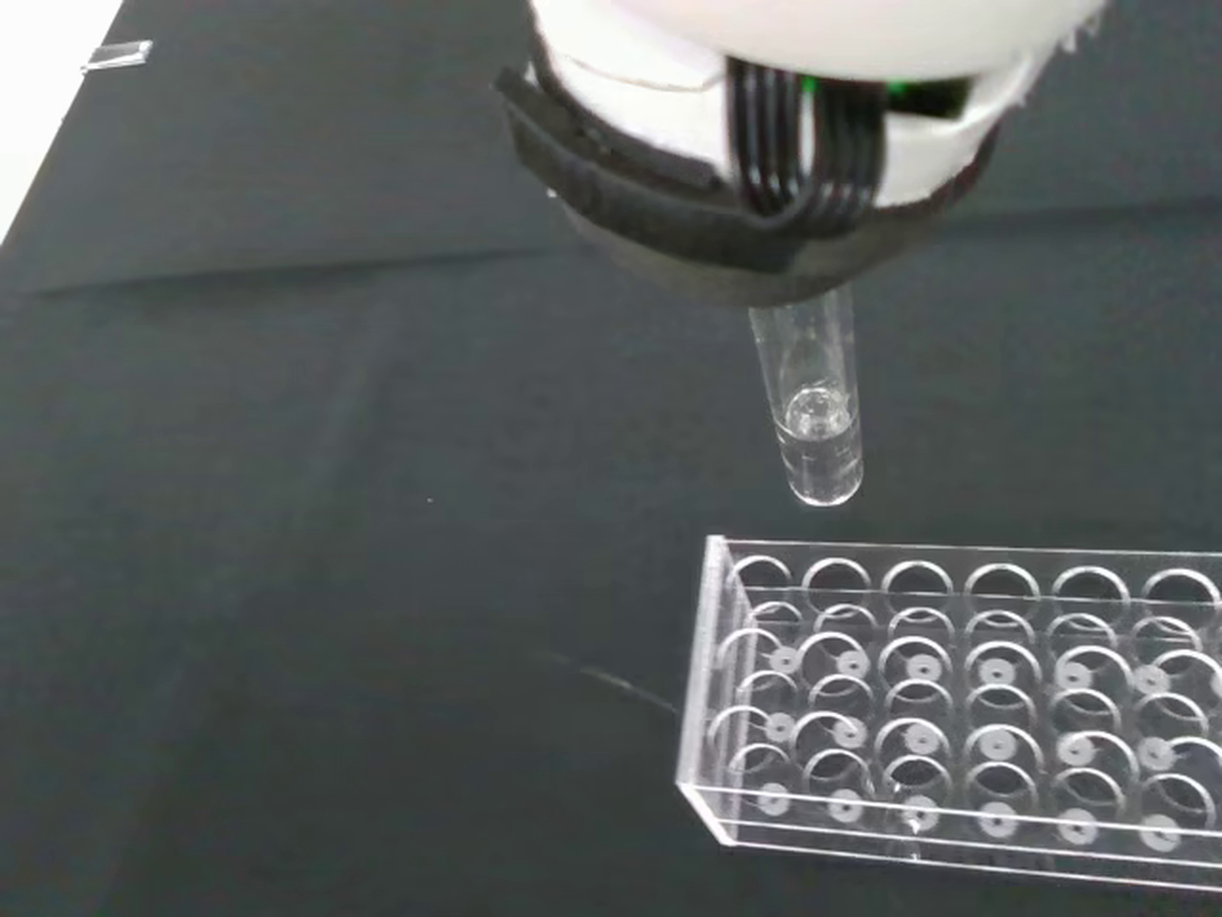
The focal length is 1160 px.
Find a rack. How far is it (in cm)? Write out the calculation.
Pixel: (957, 698)
Opposite edges: (947, 867), (958, 550)
Size in pixels = sqrt((958 - 947)**2 + (867 - 550)**2) = 317 px
Real size ~ 11.2 cm
Distance = focal length * real size / size in pixels = 1160 * 11.2 / 317 = 41.0 cm
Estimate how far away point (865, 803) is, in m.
0.390
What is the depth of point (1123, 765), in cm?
38.1
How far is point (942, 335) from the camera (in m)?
0.483
